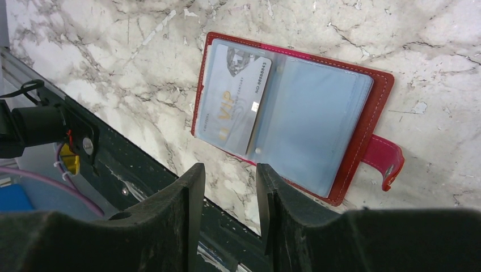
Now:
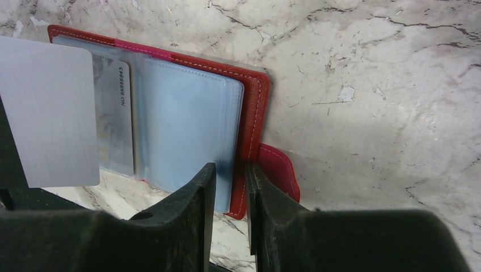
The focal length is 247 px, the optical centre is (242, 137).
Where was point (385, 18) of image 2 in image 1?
[465, 57]
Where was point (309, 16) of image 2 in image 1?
[404, 45]
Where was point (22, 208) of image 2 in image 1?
[103, 154]
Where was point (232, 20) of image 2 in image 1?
[343, 38]
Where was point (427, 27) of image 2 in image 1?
out of view
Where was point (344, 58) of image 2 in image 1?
[424, 80]
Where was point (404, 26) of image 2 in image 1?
[479, 65]
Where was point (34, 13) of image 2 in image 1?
[188, 7]
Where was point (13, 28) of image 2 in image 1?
[167, 14]
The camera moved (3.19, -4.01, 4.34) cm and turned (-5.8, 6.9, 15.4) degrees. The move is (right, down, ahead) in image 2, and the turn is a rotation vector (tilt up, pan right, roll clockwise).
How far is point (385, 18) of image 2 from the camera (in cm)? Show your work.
Same point in image 1: (465, 57)
Lens distortion: small
With the camera's turn undone = (465, 57) rotated by (5.8, -6.9, -15.4) degrees = (395, -14)
Disparity in y = -14 - 18 = -32 px
Pixels from centre = -14 - 137 = -151 px
Depth = (focal length * move down - pixels from centre * move ahead) / disparity = (247 * (-4.01) - (-151) * 4.34) / (-32) = (-990.47 - (-655.34)) / (-32) = -335.13 / (-32) = 10.5 cm
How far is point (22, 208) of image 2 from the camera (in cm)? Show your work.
Same point in image 1: (103, 154)
Lens distortion: small
With the camera's turn undone = (103, 154) rotated by (5.8, -6.9, -15.4) degrees = (70, 173)
Disparity in x = 70 - 22 = 48 px
Pixels from centre = 70 - 242 = -172 px
Depth = (focal length * move right - pixels from centre * move ahead) / disparity = (247 * 3.19 - (-172) * 4.34) / 48 = (787.93 - (-746.48)) / 48 = 1534.41 / 48 = 32.0 cm
